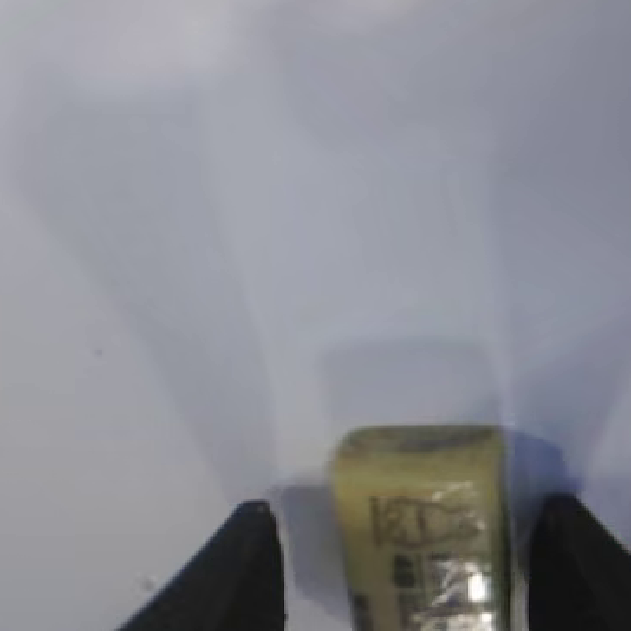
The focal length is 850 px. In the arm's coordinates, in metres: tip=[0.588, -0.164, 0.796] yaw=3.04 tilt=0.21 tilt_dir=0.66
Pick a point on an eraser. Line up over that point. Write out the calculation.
Eraser: at (425, 553)
Going straight down, the gripper lands at: (402, 523)
Error right in the picture ≈ 0.005 m
Error up in the picture ≈ 0.003 m
Picture right, in the arm's axes = (cos(yaw), sin(yaw)) = (cos(3.04), sin(3.04)) = (-0.995, 0.101)
Picture up, in the arm's axes = (-sin(yaw), cos(yaw)) = (-0.101, -0.995)
Move = error right × picture right + error up × picture up = 0.005 × (-0.995, 0.101) + 0.003 × (-0.101, -0.995) = (-0.005, -0.002) m
New position = tip + move = (0.588, -0.164) + (-0.005, -0.002) = (0.583, -0.166) m
Distance to move = √((-0.005)² + (-0.002)²) = 0.005 m
Lined up to begin with (within 0.02 m)? 0.005 < 0.02, so yes
